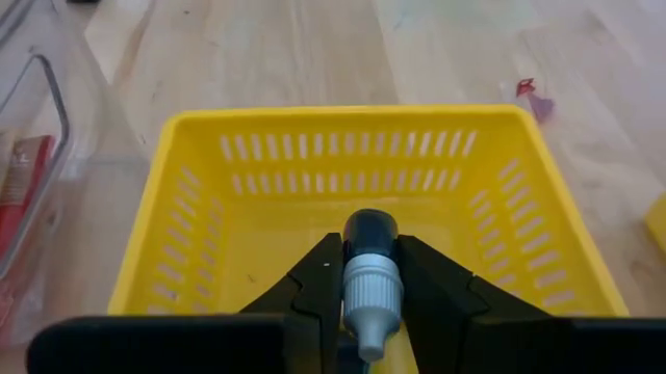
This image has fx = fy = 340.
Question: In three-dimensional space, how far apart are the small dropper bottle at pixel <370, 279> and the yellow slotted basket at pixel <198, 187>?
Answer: The small dropper bottle at pixel <370, 279> and the yellow slotted basket at pixel <198, 187> are 9.6 centimeters apart.

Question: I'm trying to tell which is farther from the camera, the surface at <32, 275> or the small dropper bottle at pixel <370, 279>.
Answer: Seen from the camera, of the surface at <32, 275> and the small dropper bottle at pixel <370, 279> the further one is the surface at <32, 275>.

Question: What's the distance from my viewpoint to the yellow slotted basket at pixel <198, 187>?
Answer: The camera sees the yellow slotted basket at pixel <198, 187> at a depth of 14.9 centimeters.

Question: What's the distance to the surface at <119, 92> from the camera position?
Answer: The depth of the surface at <119, 92> is 22.7 centimeters.

